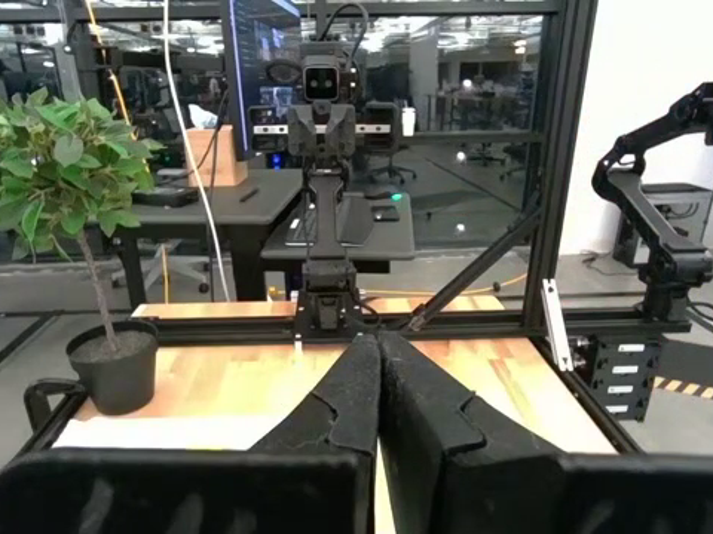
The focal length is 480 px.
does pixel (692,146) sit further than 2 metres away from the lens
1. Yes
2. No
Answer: 1
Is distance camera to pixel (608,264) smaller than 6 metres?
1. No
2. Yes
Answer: 2
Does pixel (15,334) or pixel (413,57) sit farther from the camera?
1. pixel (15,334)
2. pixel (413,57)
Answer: 2
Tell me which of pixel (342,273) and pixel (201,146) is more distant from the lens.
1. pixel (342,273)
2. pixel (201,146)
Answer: 2
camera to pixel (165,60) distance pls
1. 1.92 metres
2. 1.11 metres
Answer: 2
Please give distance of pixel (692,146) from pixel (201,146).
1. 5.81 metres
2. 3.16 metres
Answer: 2
